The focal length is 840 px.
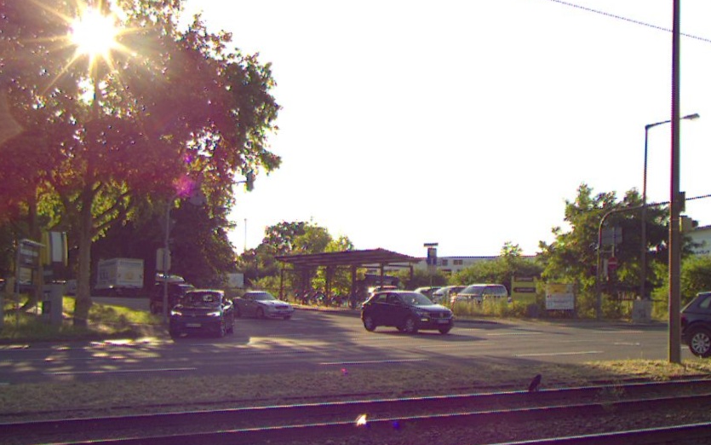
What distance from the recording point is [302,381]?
12.1 meters

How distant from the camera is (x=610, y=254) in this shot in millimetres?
43195

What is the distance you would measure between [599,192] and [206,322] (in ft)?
91.0

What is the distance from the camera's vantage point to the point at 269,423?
342 inches

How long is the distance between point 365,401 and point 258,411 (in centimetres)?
168

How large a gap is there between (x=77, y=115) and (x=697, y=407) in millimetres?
32377

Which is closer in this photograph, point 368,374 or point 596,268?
point 368,374

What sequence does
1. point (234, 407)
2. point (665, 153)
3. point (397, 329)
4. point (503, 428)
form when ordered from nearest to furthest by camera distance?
point (503, 428) < point (234, 407) < point (665, 153) < point (397, 329)

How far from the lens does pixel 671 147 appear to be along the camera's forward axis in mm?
18244

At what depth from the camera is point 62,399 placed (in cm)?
990

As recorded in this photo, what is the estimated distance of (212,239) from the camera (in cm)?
7766

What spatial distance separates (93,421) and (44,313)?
868 inches

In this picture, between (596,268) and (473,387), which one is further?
(596,268)

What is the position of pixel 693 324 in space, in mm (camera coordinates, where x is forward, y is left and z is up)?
(22015, -8541, -2522)

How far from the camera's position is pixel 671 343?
17.9m

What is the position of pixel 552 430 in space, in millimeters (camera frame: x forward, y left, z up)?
(9160, -2111, -2161)

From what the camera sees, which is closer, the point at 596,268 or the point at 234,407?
the point at 234,407

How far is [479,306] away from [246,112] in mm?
15888

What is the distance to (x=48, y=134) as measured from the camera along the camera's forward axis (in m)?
36.5

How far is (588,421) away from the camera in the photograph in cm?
1002

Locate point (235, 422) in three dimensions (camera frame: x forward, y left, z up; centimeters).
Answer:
(950, 140, -222)

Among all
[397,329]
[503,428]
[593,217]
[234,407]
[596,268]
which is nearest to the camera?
[503,428]

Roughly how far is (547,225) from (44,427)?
44269mm
